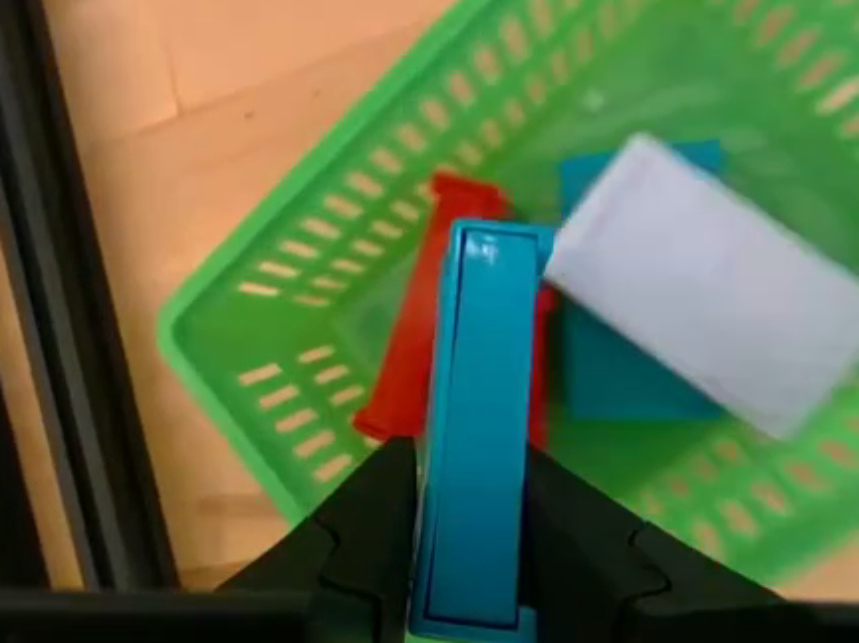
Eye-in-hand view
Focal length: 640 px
**So how long's the white block located at (675, 260)? Use millimetres.**
Approximately 62 mm.

**How wide is the white block located at (675, 260), so I know how far to open the claw? Use millimetres.**
Approximately 35 mm.

**Give an estimate of the distance between the blue block located at (617, 384) and the white block located at (675, 260). Use millimetres.**
Approximately 33 mm.

